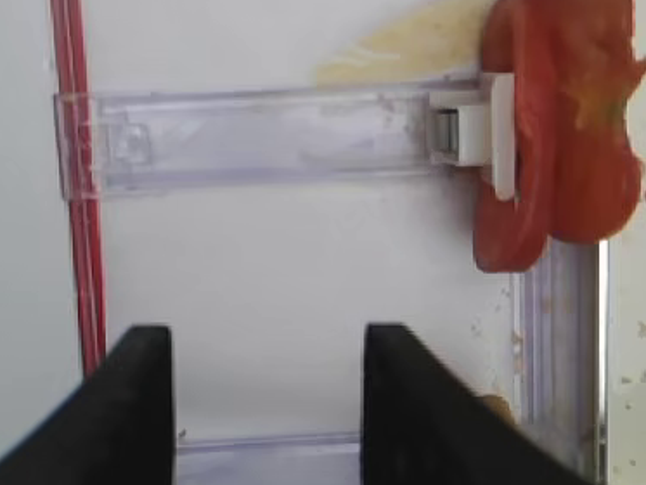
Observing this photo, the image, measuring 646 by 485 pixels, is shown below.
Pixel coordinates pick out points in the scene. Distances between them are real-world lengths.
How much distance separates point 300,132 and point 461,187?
64 millimetres

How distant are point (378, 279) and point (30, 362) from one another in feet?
0.45

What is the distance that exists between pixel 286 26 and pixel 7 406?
0.18 metres

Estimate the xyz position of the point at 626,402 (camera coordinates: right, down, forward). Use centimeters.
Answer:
(11.6, 6.1, 34.3)

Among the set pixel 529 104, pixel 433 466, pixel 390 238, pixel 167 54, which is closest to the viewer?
pixel 433 466

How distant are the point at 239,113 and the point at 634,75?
132 millimetres

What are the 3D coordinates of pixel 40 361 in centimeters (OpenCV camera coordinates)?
(-10.8, 4.6, 32.3)

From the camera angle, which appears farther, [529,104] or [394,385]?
[529,104]

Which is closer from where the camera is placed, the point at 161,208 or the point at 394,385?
the point at 394,385

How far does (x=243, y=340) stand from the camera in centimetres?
32.7

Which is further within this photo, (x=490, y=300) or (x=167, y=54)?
(x=490, y=300)

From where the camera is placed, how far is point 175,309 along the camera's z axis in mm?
323

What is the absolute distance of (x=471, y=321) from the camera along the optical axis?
0.33 meters

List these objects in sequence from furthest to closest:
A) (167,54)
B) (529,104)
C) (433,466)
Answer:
(167,54)
(529,104)
(433,466)

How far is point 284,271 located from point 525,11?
0.413ft

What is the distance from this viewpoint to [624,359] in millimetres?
339

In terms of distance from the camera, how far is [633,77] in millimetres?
258

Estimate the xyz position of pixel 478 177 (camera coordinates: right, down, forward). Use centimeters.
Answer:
(5.7, -2.4, 31.6)

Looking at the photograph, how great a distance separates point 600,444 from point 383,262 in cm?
10.9

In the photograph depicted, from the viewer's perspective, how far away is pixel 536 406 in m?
0.34

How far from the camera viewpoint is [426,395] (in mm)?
97

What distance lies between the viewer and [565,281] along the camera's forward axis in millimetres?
332

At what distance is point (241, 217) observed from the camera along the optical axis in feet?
1.04
